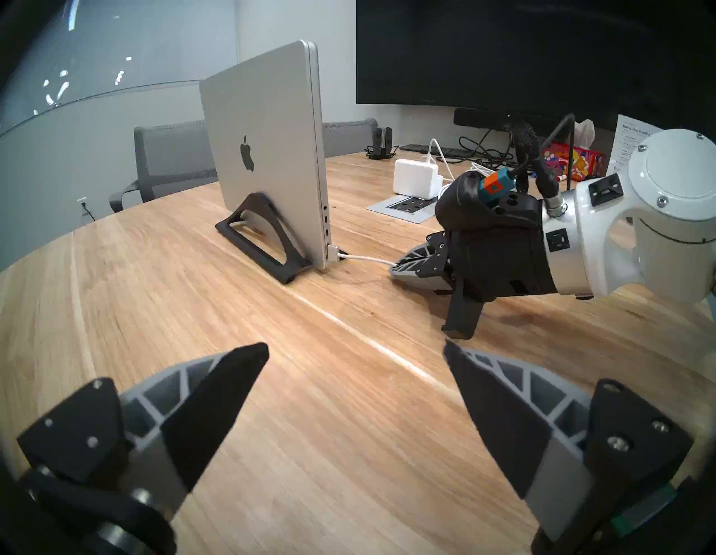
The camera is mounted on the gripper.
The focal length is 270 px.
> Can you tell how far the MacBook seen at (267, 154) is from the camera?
30.2 centimeters.
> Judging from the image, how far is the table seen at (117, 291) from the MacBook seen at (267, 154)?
approx 25.0 centimeters
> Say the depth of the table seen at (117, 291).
The depth is 29.5 centimeters.
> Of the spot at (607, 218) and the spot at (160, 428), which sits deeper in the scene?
The spot at (607, 218) is further.
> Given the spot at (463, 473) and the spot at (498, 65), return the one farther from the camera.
The spot at (498, 65) is further.
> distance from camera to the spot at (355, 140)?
Looks like 124.0 centimeters.
